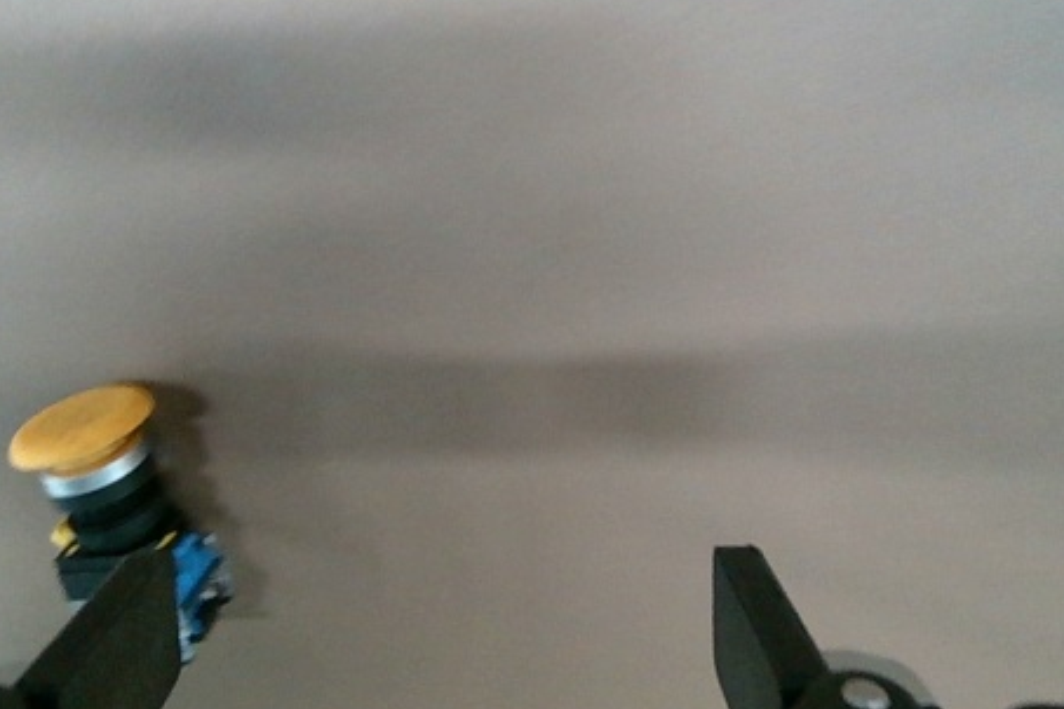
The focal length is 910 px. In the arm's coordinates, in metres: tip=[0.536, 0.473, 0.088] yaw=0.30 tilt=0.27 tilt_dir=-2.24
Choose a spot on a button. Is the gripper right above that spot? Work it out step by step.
Button: pixel (102, 475)
Going straight down, the gripper lands at: (536, 360)
Error right in the image ≈ -0.120 m
Error up in the image ≈ -0.034 m
Image right, in the arm's axes = (cos(yaw), sin(yaw)) = (cos(0.30), sin(0.30)) = (0.955, 0.296)
Image up, in the arm's axes = (-sin(yaw), cos(yaw)) = (-0.296, 0.955)
Move = error right × image right + error up × image up = -0.120 × (0.955, 0.296) + (-0.034) × (-0.296, 0.955) = (-0.105, -0.068) m
New position = tip + move = (0.536, 0.473) + (-0.105, -0.068) = (0.431, 0.405) m
Length of the move = √((-0.105)² + (-0.068)²) = 0.125 m
Lined up (within 0.02 m)? 0.125 ≥ 0.02, so no
